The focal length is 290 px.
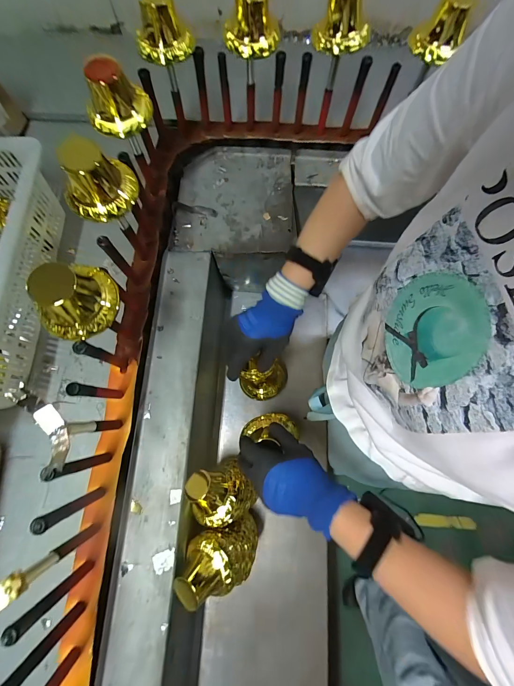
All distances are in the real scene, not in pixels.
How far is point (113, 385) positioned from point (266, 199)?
0.502 m

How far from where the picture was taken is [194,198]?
2.132 ft

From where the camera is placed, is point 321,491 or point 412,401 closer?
point 412,401

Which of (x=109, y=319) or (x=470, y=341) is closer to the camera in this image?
(x=470, y=341)

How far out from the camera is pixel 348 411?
41.3cm

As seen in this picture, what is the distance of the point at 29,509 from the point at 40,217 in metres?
0.521

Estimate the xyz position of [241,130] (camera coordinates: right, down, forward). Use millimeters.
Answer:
(-37, -517, 698)

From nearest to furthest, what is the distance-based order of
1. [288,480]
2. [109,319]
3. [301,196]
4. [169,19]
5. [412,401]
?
[412,401]
[109,319]
[288,480]
[169,19]
[301,196]

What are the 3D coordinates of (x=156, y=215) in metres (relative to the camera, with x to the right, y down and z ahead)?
(-0.209, -0.264, 0.597)

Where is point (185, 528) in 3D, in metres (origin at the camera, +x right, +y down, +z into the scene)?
(-0.125, 0.322, 0.500)

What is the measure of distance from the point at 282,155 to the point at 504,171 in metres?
0.621

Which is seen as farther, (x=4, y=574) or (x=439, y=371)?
(x=4, y=574)

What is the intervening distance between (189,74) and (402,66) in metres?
0.413

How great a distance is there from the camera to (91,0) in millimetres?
786

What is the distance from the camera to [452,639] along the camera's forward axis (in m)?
0.278

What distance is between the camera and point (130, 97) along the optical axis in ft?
1.404

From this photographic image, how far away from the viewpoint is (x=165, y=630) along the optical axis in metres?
0.441

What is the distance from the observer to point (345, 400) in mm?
418

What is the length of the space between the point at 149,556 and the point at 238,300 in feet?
1.868

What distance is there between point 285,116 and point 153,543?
0.929 m

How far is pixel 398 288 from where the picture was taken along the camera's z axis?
26.0cm

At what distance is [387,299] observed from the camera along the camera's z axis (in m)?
0.274

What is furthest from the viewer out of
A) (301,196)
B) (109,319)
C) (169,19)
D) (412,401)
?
(301,196)
